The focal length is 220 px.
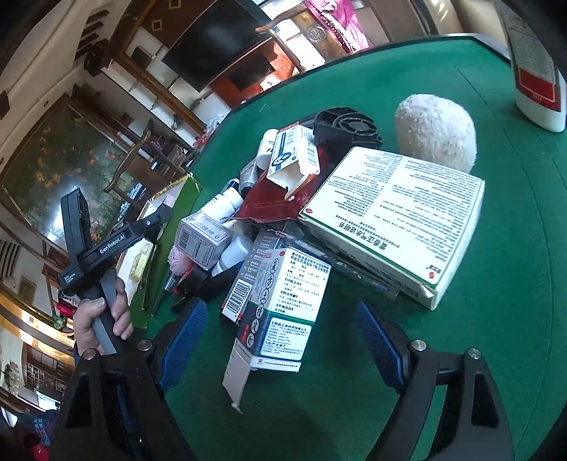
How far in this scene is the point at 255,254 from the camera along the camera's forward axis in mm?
173

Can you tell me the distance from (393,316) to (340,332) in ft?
0.12

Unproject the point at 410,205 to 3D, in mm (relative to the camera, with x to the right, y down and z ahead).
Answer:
(66, -18, 96)

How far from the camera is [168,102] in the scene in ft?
7.15

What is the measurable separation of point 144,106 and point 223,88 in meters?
1.25

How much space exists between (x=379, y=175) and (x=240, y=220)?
0.481ft

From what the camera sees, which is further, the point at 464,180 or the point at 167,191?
the point at 167,191

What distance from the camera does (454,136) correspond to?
88mm

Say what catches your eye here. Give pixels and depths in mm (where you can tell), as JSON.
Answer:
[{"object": "fluffy white ball", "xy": [436, 131], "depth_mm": 93}, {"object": "large white printed box", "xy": [397, 216], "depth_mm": 99}, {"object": "small green-and-white medicine box", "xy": [287, 301], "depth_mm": 121}, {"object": "red label", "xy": [536, 87]}, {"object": "maroon pouch", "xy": [273, 202], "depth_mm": 181}, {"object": "black fan", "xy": [347, 128], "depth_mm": 178}]

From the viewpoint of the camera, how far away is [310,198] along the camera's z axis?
156 mm

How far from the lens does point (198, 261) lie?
0.20 m

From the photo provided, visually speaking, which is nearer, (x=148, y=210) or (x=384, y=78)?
(x=384, y=78)

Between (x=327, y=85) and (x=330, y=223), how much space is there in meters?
0.38

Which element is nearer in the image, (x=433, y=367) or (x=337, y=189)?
(x=433, y=367)

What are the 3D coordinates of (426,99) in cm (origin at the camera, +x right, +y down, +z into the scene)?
(9.5, -9.2, 9.6)

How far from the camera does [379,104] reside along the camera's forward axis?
0.731 ft

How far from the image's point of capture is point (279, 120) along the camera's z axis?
0.37 meters

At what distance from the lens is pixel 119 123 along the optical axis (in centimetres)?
234.6
